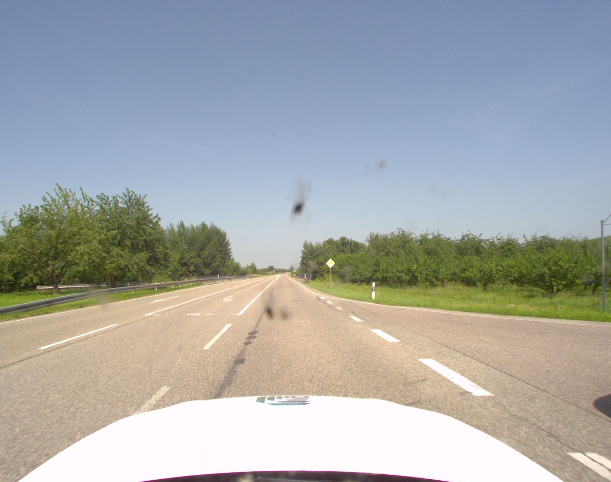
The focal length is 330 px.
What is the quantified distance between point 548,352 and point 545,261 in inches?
724

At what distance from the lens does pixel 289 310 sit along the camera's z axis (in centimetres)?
1277

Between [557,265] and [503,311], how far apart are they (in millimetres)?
13401

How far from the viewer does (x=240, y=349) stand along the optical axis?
6294 mm

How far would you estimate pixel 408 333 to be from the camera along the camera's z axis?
817 cm

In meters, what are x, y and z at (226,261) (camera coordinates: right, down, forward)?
(-19.42, 5.16, 78.29)

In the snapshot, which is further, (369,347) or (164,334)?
(164,334)

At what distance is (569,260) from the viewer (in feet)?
69.8

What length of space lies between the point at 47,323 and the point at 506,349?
12.2m

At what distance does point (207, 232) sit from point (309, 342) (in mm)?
70740

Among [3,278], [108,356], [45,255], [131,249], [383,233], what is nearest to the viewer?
[108,356]

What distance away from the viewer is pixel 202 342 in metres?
6.83

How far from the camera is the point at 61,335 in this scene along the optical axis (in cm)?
754

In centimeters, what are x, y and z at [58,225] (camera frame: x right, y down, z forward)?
(-1821, -111, 2288)

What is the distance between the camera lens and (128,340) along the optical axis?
7.00 metres

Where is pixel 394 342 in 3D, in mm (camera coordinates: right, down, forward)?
(1840, 2142, 6949)

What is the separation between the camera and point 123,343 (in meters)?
6.68

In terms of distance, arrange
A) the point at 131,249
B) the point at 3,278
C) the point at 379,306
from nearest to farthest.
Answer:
the point at 379,306, the point at 3,278, the point at 131,249

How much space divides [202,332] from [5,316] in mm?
7894

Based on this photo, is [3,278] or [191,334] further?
[3,278]

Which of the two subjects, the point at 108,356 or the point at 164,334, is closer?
the point at 108,356

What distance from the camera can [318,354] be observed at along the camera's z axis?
234 inches

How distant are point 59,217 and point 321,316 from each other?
24.0m
